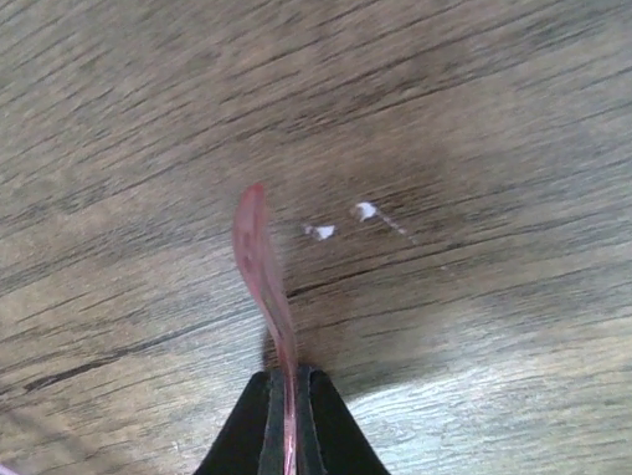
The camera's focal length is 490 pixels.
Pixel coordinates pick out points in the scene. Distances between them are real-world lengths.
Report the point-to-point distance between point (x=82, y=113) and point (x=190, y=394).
Around 2.4 inches, point to point.
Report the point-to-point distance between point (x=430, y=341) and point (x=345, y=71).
Around 1.9 inches, point to point.
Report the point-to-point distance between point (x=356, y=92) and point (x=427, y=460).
Around 3.0 inches, point to point.
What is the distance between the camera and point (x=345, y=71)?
The depth is 2.7 inches.
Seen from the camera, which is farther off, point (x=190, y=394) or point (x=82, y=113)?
The more distant is point (x=190, y=394).
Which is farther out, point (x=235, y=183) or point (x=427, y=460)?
Probably point (x=427, y=460).
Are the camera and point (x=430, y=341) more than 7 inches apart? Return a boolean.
False
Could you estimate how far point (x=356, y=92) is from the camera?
Depth: 2.8 inches.
